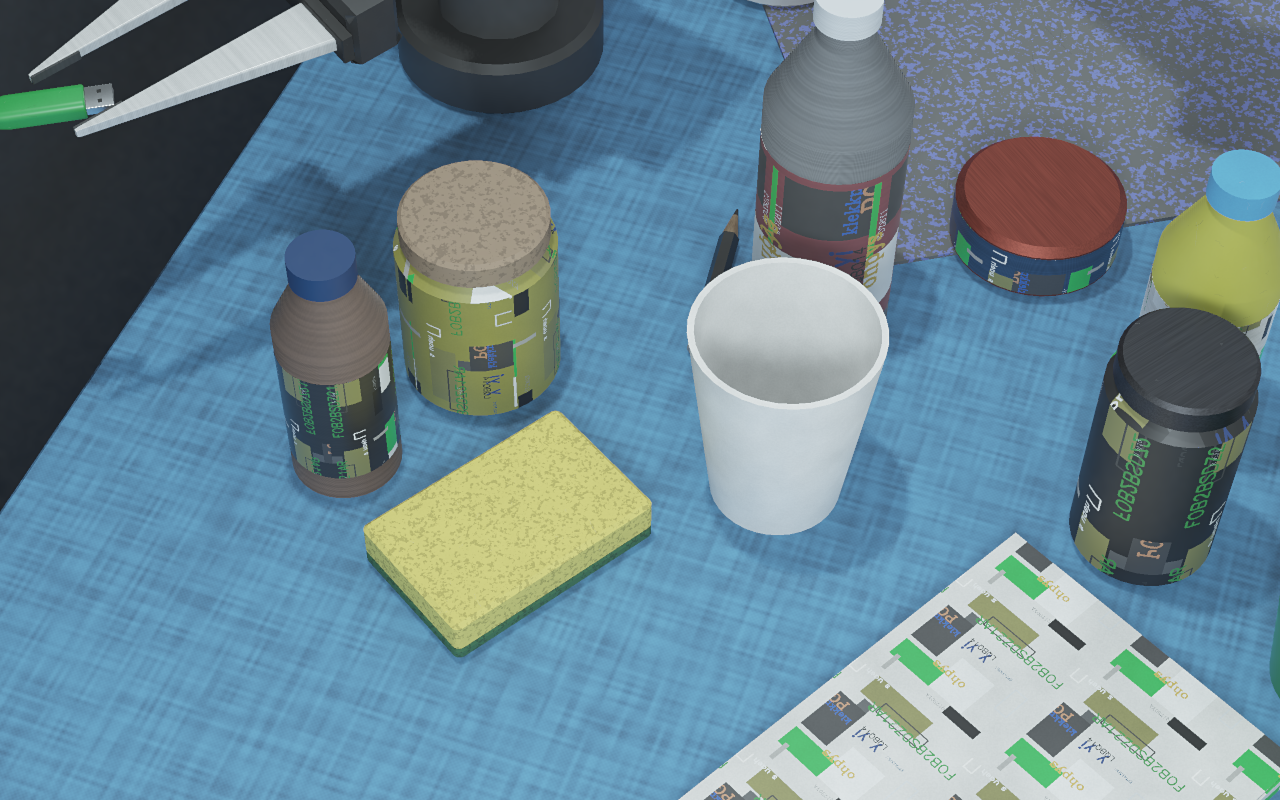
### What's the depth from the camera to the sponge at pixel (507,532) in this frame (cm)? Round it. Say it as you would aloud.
One hundred four centimetres

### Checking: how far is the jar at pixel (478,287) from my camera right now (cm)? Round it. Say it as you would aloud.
One hundred five centimetres

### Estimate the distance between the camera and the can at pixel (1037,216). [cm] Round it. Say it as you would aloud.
One hundred fifteen centimetres

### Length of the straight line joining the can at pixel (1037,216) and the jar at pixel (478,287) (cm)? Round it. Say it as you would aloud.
Twenty-nine centimetres

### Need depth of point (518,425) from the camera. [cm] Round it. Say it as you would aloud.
One hundred eleven centimetres

